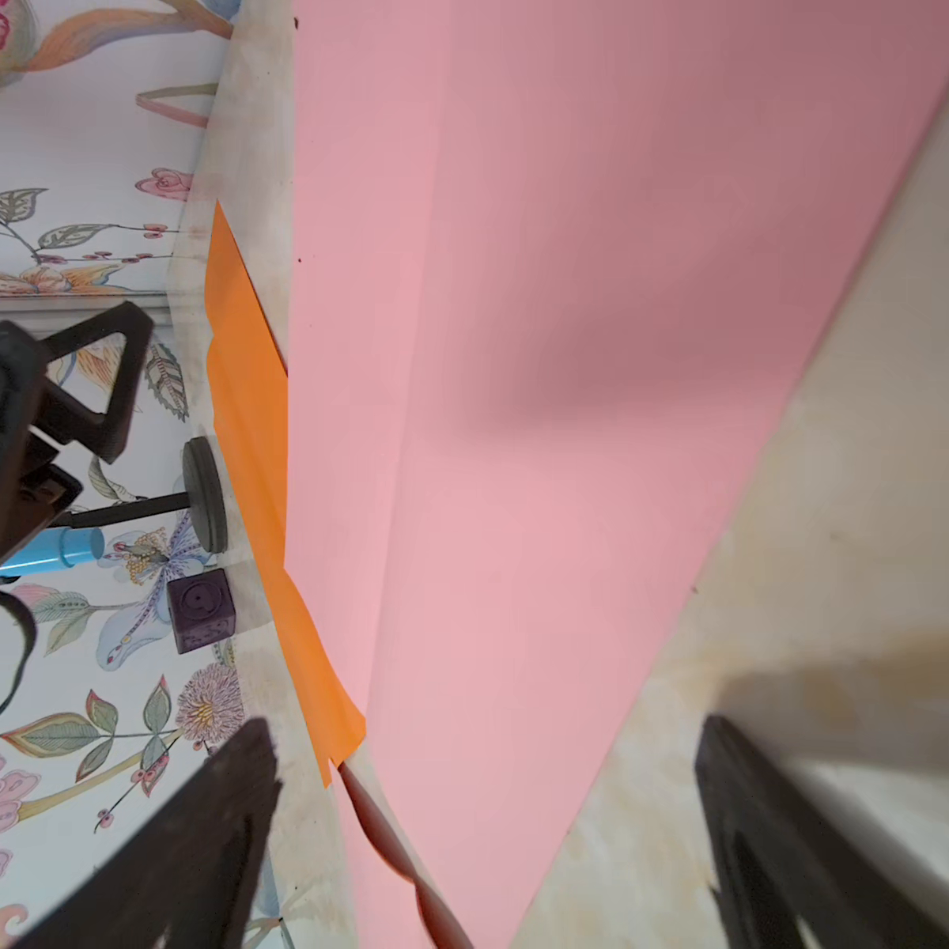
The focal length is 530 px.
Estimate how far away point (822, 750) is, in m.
0.08
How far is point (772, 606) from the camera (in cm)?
8.4
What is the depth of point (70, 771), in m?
0.58
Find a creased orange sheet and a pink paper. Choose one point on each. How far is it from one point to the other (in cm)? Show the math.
Creased orange sheet: pixel (245, 370), depth ≈ 33.6 cm
Pink paper: pixel (593, 186), depth ≈ 9.8 cm
Difference in the image plane ≈ 17.1 cm
Depth difference = 33.6 - 9.8 = 23.8 cm
Total distance = √(difference in the image plane² + depth difference²) = √(17.1² + 23.8²) = 29.3 cm
